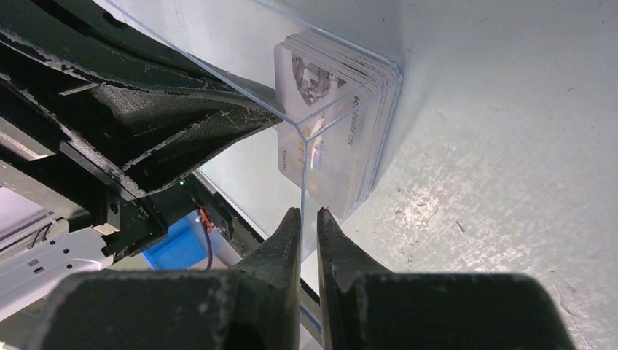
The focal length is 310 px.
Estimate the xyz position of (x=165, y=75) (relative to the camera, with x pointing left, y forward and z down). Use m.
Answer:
(0.058, 0.123, -0.040)

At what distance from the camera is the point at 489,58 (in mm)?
108

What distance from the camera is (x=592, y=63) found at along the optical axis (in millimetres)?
90

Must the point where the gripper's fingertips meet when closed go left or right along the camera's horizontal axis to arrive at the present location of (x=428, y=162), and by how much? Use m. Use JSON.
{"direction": "right", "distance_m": 0.057}

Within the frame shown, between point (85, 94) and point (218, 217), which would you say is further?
point (218, 217)

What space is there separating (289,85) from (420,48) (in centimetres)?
6.0

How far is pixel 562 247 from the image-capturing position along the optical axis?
12.6 centimetres

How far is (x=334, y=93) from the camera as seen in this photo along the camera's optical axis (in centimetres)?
13.0

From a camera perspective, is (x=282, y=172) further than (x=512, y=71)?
Yes

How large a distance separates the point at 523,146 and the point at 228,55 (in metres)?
0.19

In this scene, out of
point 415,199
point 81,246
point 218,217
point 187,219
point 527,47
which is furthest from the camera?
point 187,219

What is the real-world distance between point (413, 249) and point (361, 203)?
0.04 meters

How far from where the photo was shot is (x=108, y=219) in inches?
5.36

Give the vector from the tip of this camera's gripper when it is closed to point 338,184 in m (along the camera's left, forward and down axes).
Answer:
(-0.015, 0.015, -0.013)

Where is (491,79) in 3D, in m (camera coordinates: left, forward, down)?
(-0.064, 0.111, -0.035)

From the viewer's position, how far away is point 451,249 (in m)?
0.17

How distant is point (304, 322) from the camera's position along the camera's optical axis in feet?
1.43

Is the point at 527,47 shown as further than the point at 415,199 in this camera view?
No

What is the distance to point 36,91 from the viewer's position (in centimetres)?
9.7

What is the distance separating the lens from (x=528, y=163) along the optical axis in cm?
11.8

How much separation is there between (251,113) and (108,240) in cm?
35.2

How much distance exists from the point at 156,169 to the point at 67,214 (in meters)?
0.04

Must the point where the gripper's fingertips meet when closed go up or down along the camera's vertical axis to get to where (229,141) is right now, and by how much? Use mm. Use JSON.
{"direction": "up", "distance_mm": 35}

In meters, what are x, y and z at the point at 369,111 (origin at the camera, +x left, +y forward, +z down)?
(-0.024, 0.128, -0.027)

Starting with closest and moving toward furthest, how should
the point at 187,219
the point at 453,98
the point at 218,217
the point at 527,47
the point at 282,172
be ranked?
1. the point at 527,47
2. the point at 453,98
3. the point at 282,172
4. the point at 218,217
5. the point at 187,219

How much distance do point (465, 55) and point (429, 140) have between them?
41 millimetres

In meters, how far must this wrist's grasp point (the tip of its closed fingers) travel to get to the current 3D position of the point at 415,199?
0.06
